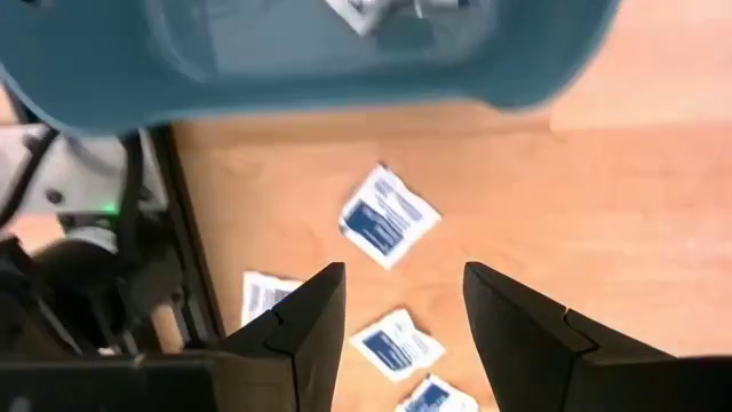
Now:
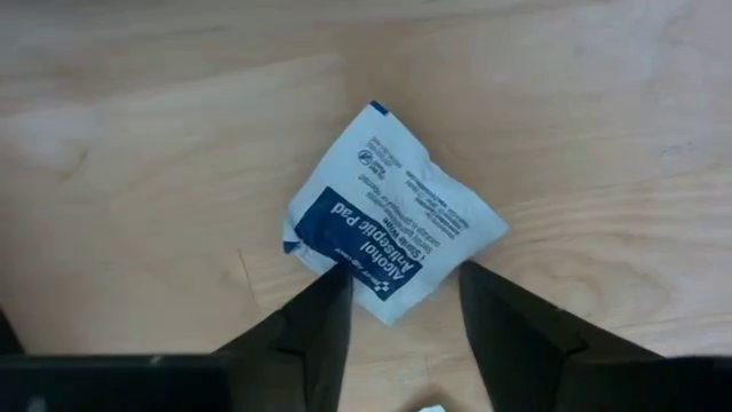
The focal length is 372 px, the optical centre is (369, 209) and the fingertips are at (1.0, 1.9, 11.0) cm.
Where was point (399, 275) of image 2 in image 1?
[392, 242]
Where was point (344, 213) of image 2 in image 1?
[367, 212]
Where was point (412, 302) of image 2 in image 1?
[397, 258]
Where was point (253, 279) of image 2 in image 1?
[323, 238]
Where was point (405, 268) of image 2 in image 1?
[395, 238]
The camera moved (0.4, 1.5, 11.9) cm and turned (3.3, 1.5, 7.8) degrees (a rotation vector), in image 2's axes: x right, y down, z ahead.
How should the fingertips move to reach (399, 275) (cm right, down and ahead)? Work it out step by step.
Same point in image 1: (392, 242)
Lens distortion: small, but the point shifts too little to triangulate reliably
Depth ≈ 9.8 cm
Right of the camera = (x - centre x) · depth / focal length = (399 - 369) · 9.8 / 372 = 0.8 cm
Down from the camera = (y - centre y) · depth / focal length = (275 - 209) · 9.8 / 372 = 1.7 cm
From the fingertips = (right, down, depth) - fingertips = (0.8, 1.7, 9.8) - (1.0, 1.9, 11.0) = (-0.2, -0.2, -1.2) cm
Between the fingers? yes
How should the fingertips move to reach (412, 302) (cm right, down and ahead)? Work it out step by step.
Same point in image 1: (397, 258)
Lens distortion: small
With the camera's turn undone = (397, 258) rotated by (-3.3, -1.5, -7.8) degrees = (395, 276)
Disparity in y = 276 - 302 = -26 px
Pixels from centre = 276 - 209 = 67 px
Depth = (focal length · move down - pixels from centre · move ahead) / disparity = (372 · 1.5 - 67 · 11.9) / (-26) = (558 - 797.3) / (-26) = -239.3 / (-26) = 9.2 cm
Right of the camera = (x - centre x) · depth / focal length = (412 - 369) · 9.2 / 372 = 1.1 cm
Down from the camera = (y - centre y) · depth / focal length = (302 - 209) · 9.2 / 372 = 2.3 cm
From the fingertips = (right, down, depth) - fingertips = (1.1, 2.3, 9.2) - (1.0, 1.9, 11.0) = (0.1, 0.4, -1.8) cm
Between the fingers? yes
